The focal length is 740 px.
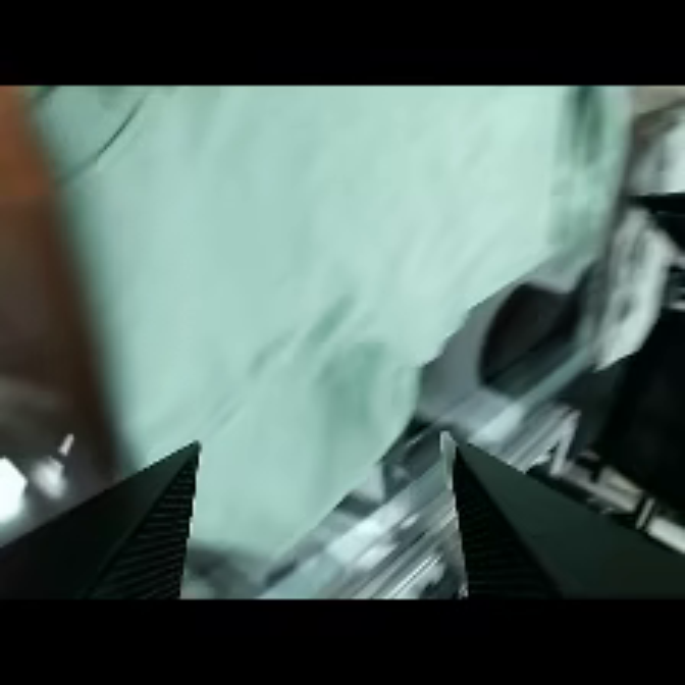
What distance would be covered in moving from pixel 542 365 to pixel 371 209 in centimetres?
47.3

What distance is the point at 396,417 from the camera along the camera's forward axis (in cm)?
51.3

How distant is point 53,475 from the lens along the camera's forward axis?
0.278 m

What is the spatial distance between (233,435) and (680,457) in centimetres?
148.5

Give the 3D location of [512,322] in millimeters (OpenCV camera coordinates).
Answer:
(179, -29, 682)

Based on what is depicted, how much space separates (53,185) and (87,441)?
0.104 meters

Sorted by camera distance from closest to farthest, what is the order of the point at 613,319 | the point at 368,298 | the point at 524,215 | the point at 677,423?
the point at 368,298 < the point at 524,215 < the point at 613,319 < the point at 677,423

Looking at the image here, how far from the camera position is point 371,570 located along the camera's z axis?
59.6 centimetres

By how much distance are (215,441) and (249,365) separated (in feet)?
0.131

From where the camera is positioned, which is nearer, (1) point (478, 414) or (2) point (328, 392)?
(2) point (328, 392)

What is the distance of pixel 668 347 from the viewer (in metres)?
1.578

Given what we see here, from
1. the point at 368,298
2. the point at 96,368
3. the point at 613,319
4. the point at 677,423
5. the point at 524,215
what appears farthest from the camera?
the point at 677,423

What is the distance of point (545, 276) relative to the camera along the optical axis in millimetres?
704

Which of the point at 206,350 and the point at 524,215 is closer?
the point at 206,350

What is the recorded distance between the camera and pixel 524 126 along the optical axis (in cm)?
51.4

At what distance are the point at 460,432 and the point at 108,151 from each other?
47.7 cm

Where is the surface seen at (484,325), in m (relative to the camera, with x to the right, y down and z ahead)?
(0.140, -0.024, 0.624)

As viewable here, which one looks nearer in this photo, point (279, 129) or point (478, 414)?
point (279, 129)

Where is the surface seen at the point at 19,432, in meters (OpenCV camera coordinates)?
(-0.105, 0.028, 0.258)

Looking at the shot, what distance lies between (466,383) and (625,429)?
1169 mm

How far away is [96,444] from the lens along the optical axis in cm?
28.8

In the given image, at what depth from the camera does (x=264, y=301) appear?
338 mm

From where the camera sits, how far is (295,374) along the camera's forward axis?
38.5 cm
